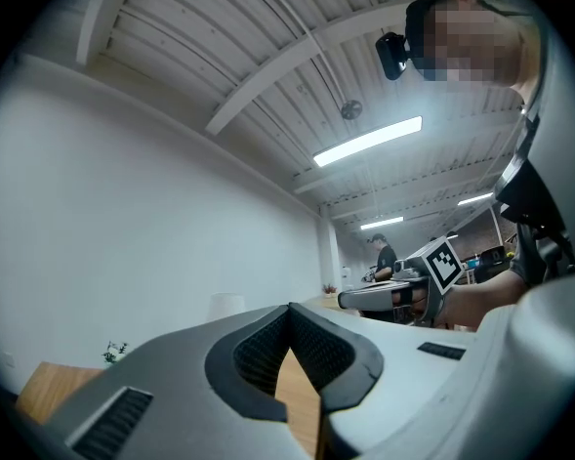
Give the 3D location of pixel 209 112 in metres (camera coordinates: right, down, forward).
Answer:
(-0.765, -1.128, 1.088)

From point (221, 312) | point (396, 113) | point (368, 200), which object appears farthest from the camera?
point (368, 200)

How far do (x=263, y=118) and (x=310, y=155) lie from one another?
0.750 meters

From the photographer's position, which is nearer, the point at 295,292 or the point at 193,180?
the point at 193,180

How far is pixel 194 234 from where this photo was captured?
1.033 meters

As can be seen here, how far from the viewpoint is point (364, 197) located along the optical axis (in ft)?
8.568

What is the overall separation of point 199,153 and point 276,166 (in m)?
0.985

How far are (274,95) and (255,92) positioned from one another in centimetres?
28.4

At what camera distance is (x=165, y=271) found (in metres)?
0.827

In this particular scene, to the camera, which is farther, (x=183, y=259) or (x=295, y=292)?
(x=295, y=292)

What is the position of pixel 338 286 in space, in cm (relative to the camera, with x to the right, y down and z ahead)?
(92.3, 104.3, 250.7)

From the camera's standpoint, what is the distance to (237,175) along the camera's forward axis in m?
1.436

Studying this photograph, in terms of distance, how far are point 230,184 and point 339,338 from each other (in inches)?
59.46

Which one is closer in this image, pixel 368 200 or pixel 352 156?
pixel 352 156

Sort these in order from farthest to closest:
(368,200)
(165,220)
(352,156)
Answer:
1. (368,200)
2. (352,156)
3. (165,220)

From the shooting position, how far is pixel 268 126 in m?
1.296

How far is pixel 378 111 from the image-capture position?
3.479ft

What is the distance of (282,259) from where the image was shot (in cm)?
177.3

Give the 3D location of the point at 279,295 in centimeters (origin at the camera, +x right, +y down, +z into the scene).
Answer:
(-9.1, 75.2, 160.4)

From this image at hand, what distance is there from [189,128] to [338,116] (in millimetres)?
1368

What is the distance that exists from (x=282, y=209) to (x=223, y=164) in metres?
0.940

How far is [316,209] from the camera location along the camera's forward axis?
2.719m

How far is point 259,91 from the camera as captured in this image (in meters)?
0.794
